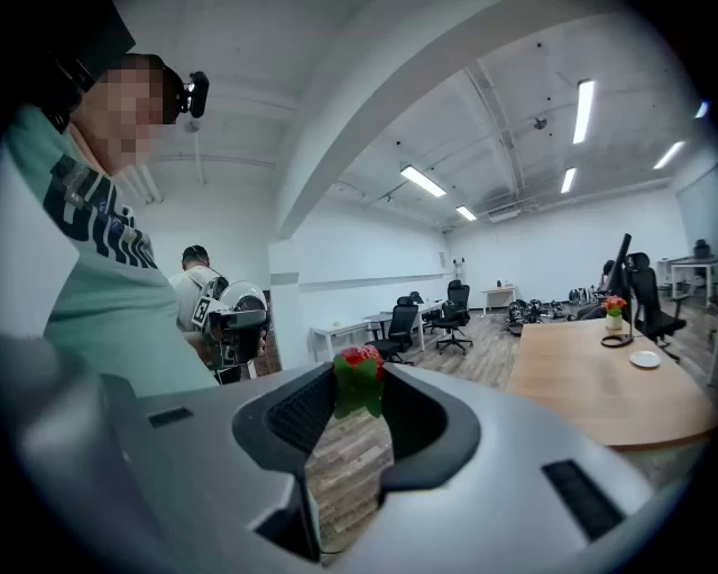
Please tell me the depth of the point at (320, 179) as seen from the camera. 123 cm
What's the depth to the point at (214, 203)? 190 cm
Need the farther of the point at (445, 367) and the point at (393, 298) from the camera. the point at (393, 298)
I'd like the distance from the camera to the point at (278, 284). 231 cm
